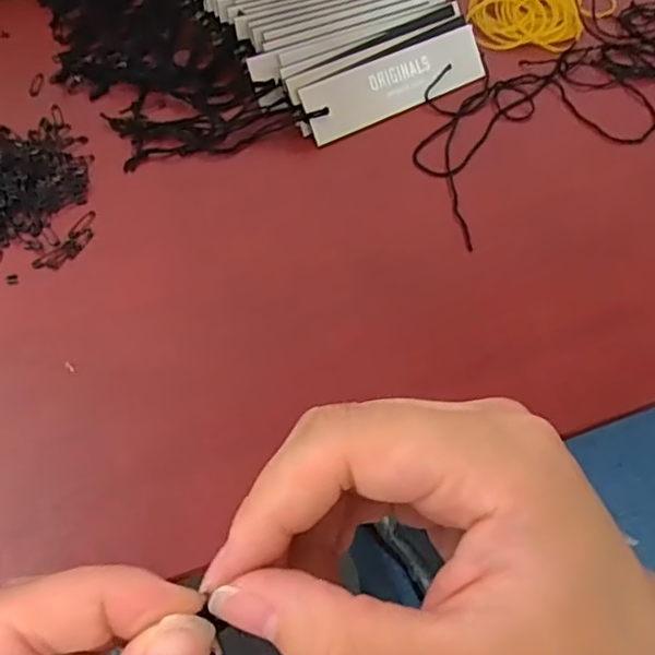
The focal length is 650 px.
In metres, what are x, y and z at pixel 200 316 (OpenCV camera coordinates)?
(-0.059, -0.005, 0.302)

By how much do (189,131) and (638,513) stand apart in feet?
3.625

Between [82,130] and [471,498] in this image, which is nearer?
[471,498]

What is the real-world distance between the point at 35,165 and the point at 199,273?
0.108 meters

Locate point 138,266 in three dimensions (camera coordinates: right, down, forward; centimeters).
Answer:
(-9.2, -2.9, 31.3)

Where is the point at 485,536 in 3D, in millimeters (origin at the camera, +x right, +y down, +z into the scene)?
(33, 43, 133)

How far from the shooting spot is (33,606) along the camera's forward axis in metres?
0.133

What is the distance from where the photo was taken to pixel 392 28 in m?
0.386

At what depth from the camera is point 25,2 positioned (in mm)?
409

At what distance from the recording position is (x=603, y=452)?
1189 millimetres

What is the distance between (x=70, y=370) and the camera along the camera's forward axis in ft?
0.918

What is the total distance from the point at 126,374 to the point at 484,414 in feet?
0.604

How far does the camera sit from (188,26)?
0.393m

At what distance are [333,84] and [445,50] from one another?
80 millimetres

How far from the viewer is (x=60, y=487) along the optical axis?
0.826 feet

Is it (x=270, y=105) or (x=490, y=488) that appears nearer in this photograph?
(x=490, y=488)

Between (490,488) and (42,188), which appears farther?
(42,188)

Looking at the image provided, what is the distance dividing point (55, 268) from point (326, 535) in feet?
0.686

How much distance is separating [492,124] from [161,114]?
0.193m

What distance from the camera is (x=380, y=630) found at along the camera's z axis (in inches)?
5.06

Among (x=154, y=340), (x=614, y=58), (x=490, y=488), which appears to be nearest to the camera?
(x=490, y=488)

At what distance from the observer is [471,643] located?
128 millimetres

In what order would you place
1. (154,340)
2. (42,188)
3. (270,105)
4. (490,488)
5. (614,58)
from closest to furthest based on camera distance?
(490,488), (154,340), (42,188), (270,105), (614,58)
